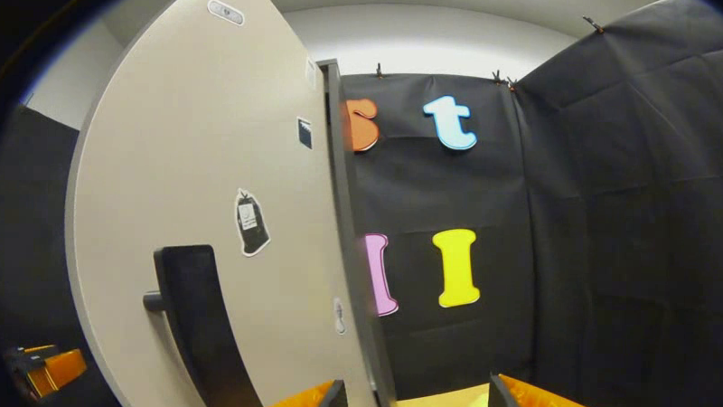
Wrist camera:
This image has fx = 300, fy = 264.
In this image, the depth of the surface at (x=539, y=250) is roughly 79.7 centimetres.
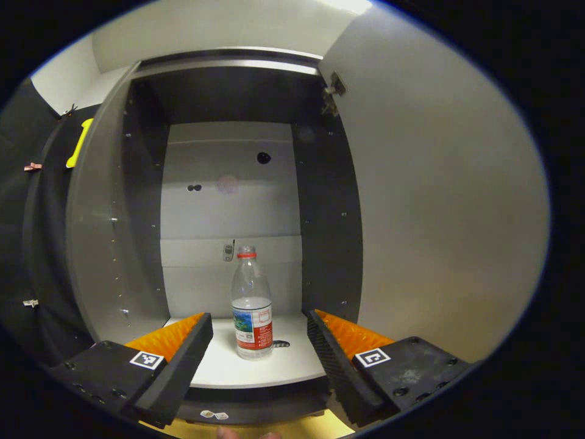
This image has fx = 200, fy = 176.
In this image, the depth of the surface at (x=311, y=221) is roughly 43.3 centimetres.
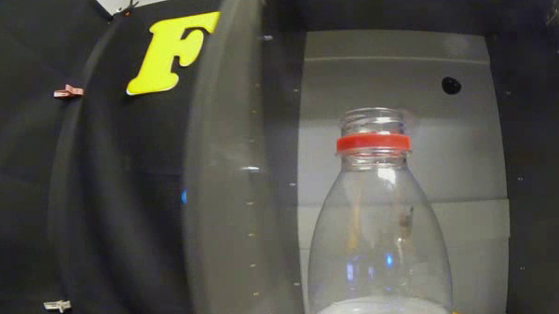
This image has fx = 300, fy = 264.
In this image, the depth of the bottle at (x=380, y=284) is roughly 8.8 centimetres.
